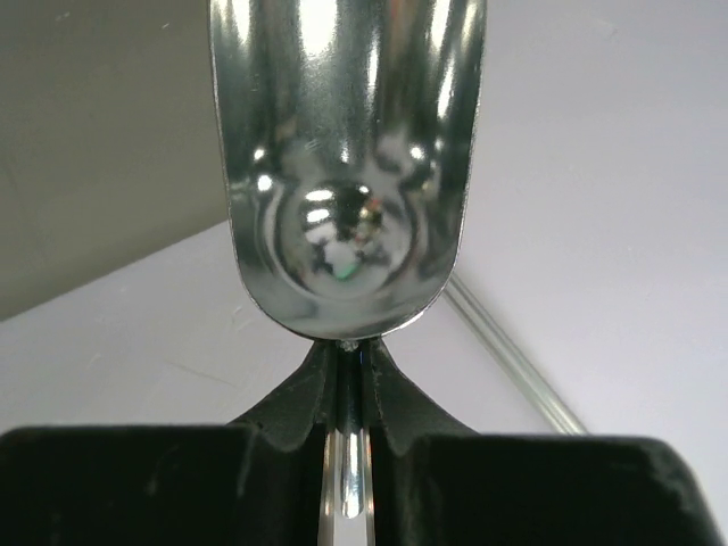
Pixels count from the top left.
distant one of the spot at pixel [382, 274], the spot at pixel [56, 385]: spot at pixel [56, 385]
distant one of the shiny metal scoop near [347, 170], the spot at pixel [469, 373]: spot at pixel [469, 373]
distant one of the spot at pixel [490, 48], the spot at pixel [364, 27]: spot at pixel [490, 48]
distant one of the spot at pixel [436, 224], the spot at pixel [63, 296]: spot at pixel [63, 296]
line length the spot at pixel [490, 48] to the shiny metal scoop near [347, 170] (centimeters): 55.2
